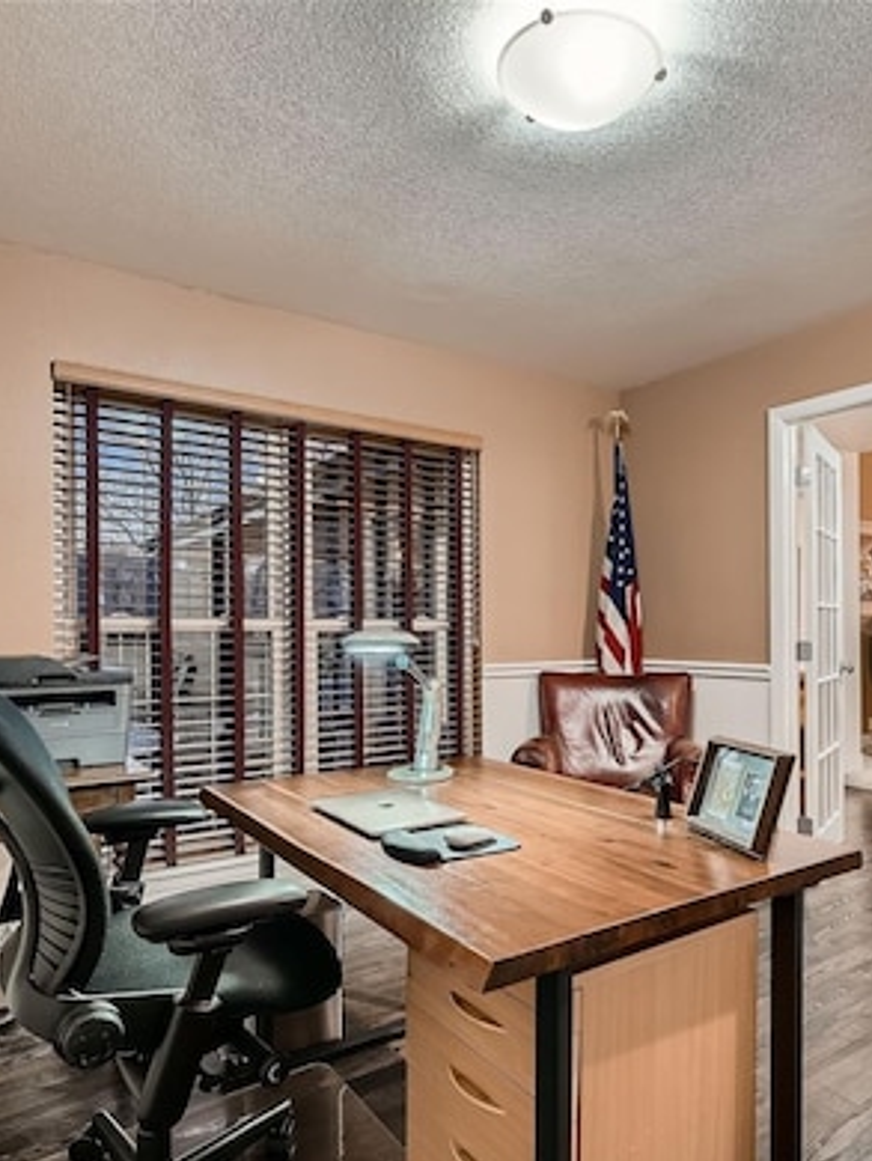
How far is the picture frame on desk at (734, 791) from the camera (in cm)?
160.2
